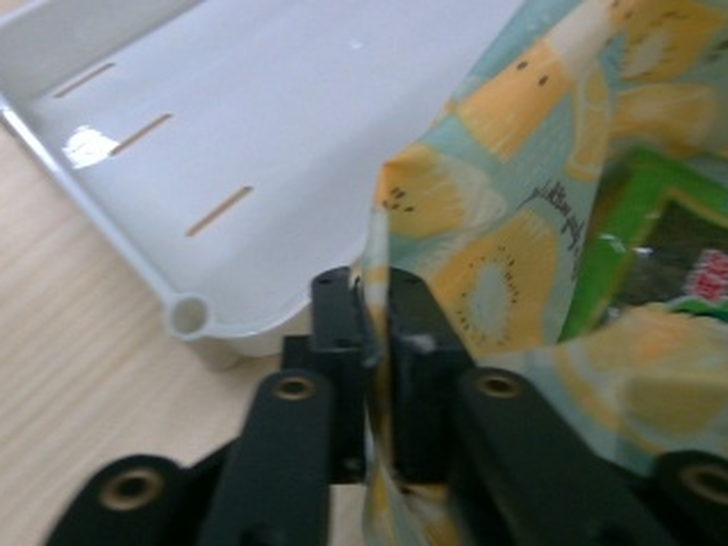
Depth comparison between the point at (x=629, y=187) and the white tray at (x=187, y=117): which is farther? Answer: white tray at (x=187, y=117)
Is the gap between the camera and the point at (x=224, y=178) smaller than 10 centimeters? True or false? Answer: false
Could you estimate how far the point at (x=183, y=71) is from the camera, in cm? Answer: 24.9
please estimate depth for the point at (x=39, y=417)
Use cm. Answer: 17.3
If I'm looking through this camera, how far away is the point at (x=456, y=53), in cm? Answer: 25.6
Find the depth of the point at (x=342, y=251). Use cm. Answer: 20.3
Give the 3D distance separating the white tray at (x=187, y=117) and the point at (x=39, y=417). Use cm. Answer: 14.8
